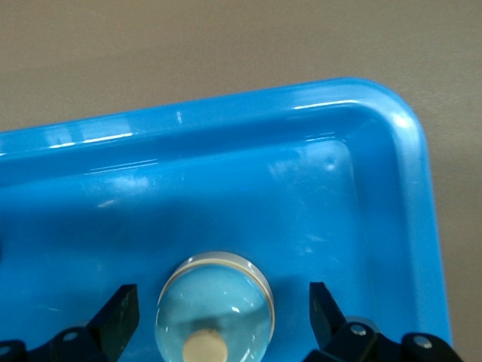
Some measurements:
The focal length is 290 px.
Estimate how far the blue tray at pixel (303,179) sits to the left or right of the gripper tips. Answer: 0.045 m right
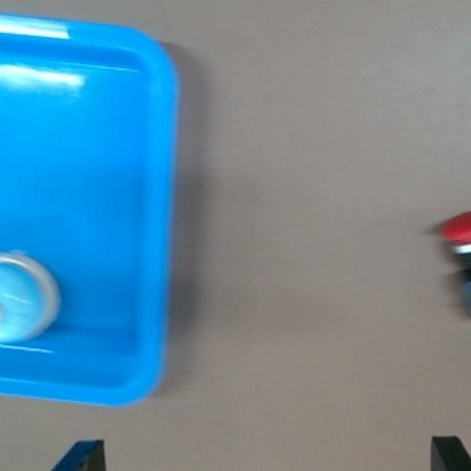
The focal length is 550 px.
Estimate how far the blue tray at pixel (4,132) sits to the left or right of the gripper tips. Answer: 0.200 m left
